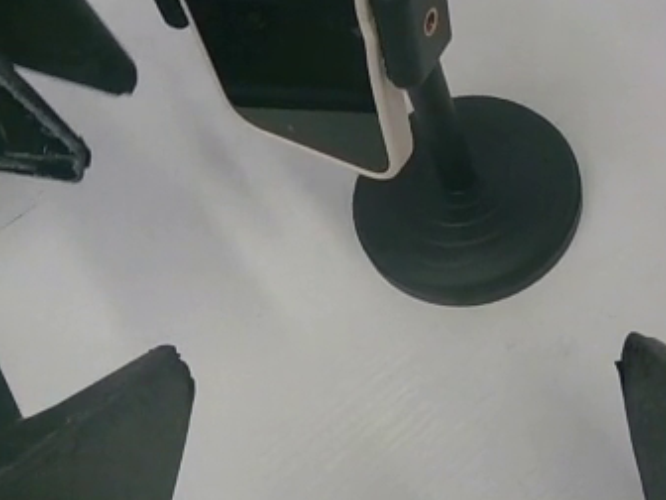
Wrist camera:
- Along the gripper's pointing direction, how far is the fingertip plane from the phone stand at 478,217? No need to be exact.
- roughly 17 cm
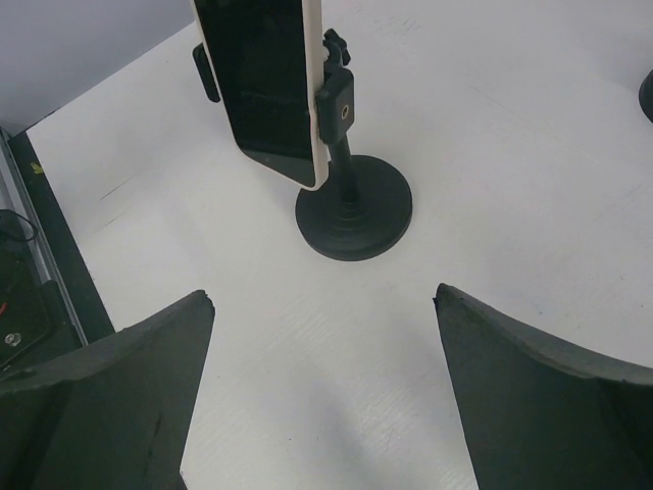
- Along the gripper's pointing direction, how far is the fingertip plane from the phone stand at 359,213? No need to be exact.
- roughly 18 cm
